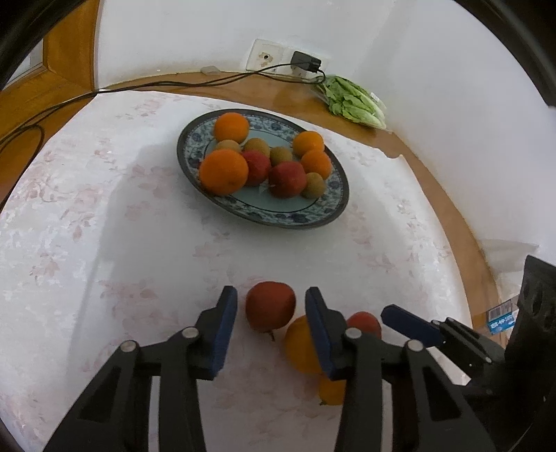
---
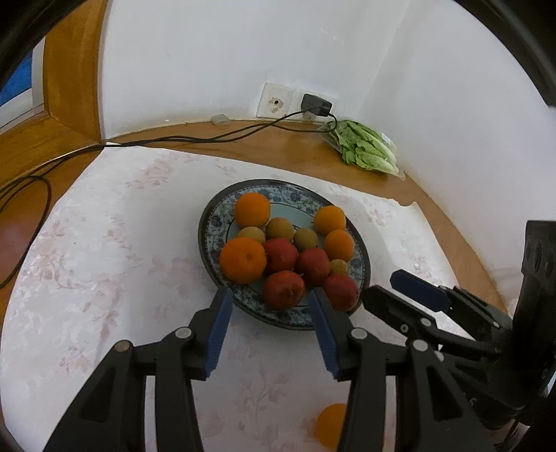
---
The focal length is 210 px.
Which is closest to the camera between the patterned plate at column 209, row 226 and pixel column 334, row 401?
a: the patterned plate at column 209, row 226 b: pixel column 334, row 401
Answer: b
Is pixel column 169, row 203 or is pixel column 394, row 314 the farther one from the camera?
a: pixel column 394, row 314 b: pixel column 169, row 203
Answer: b
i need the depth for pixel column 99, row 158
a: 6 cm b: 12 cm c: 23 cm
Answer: c
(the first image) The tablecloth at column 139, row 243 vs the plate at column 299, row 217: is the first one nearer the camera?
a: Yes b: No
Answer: a
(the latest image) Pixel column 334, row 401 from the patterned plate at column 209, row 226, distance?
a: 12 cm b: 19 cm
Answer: b
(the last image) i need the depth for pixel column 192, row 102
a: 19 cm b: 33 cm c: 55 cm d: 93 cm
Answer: b
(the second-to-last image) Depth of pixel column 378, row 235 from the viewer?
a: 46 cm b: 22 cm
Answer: b
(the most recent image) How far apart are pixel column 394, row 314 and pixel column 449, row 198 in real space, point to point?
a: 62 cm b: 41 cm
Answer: a
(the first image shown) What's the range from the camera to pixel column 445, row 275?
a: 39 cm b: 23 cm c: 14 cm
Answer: b
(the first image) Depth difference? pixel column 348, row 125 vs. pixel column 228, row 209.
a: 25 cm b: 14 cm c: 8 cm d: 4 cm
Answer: a
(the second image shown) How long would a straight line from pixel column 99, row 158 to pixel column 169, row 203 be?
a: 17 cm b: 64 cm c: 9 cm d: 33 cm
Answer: a
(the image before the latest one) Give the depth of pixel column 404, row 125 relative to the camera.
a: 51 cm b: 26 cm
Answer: a
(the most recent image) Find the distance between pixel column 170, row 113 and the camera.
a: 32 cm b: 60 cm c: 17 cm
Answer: a
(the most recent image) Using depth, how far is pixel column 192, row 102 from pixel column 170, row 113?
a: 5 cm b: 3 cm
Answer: a
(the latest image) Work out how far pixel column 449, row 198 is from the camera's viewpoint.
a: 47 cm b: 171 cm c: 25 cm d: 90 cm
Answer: a
